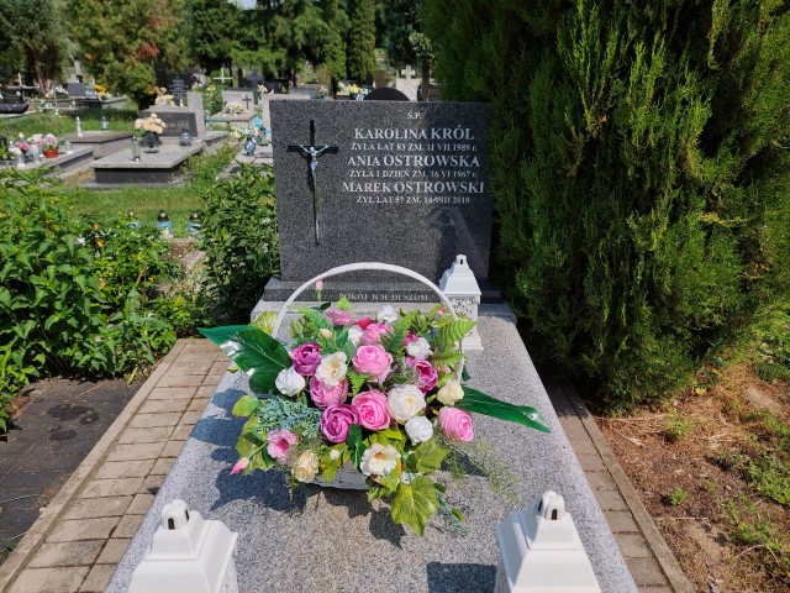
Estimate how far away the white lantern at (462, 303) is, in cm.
203.7
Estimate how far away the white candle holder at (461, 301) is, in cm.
203.7
